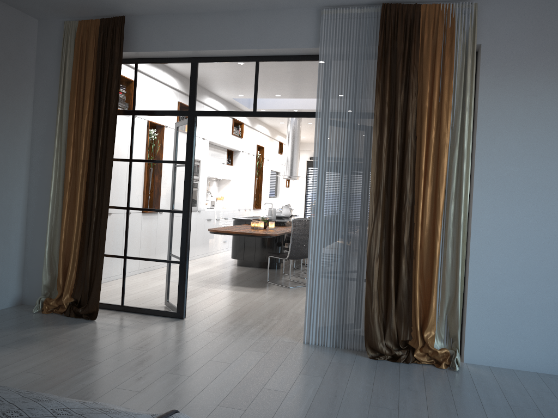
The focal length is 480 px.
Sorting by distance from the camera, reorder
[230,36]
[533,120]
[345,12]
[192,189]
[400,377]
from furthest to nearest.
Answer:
[192,189], [230,36], [345,12], [533,120], [400,377]

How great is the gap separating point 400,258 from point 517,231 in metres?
0.97

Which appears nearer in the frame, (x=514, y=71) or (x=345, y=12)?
(x=514, y=71)

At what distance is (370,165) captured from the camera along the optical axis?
4251 millimetres

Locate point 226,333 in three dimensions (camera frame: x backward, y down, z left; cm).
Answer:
(-455, 129, 50)

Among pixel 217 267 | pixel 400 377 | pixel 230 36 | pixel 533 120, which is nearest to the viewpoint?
pixel 400 377

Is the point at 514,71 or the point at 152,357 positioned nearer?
the point at 152,357

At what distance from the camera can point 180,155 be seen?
501 cm

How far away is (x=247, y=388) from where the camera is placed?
3.27m

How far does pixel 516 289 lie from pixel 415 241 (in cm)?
90

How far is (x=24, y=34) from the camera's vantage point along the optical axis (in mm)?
5045

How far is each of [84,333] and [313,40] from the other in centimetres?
336

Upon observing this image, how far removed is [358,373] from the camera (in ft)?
12.1

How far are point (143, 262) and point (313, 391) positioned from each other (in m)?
2.54

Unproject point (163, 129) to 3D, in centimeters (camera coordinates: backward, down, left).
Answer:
(-506, -70, 121)

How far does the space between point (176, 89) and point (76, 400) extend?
11.9 ft

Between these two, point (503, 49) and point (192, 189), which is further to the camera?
point (192, 189)

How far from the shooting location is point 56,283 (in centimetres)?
506

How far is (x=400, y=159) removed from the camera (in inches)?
164

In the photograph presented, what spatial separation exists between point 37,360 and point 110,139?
7.13 feet

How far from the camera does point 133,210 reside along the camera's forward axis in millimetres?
5136

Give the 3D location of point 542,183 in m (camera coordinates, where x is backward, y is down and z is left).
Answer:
(-3.95, -0.10, -2.16)

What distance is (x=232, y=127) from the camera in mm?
11119
